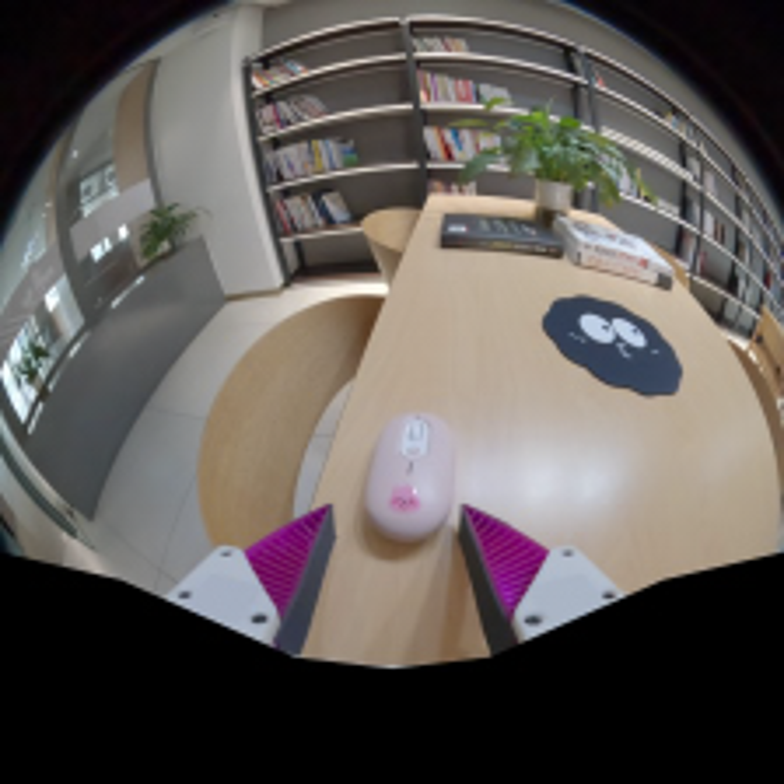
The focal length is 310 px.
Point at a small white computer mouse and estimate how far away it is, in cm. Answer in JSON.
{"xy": [411, 488], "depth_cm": 18.6}
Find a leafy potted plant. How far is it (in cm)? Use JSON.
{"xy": [554, 162], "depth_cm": 44.4}
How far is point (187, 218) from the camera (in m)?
1.625
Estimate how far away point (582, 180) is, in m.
0.438
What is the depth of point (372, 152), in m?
1.654
